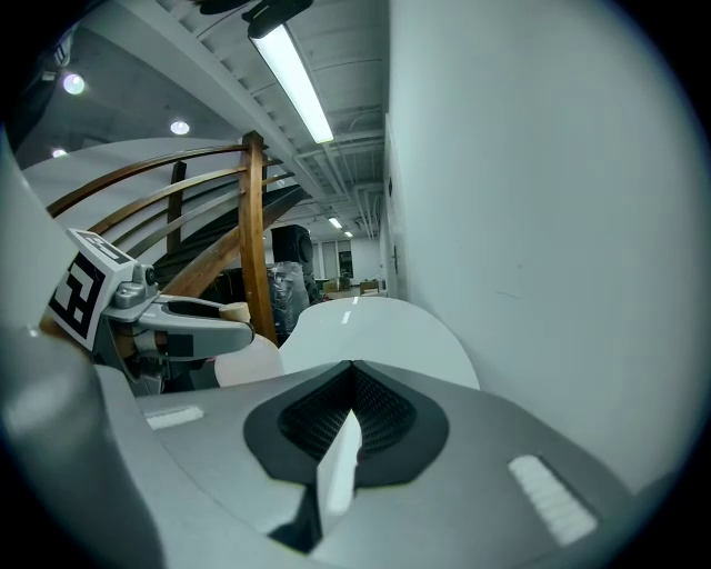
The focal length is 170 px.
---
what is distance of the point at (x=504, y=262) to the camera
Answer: 226 mm
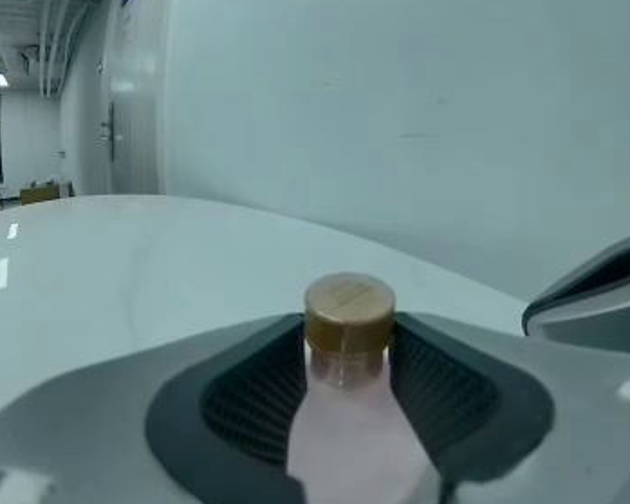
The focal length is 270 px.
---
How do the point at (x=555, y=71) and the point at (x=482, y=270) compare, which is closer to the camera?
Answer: The point at (x=555, y=71)
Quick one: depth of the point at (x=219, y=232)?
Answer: 453 mm
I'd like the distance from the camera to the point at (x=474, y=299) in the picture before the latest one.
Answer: 330 mm
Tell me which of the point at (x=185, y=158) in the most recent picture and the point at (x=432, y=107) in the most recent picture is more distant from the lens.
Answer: The point at (x=185, y=158) in the most recent picture
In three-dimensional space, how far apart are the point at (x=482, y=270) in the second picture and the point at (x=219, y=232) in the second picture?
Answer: 405 mm
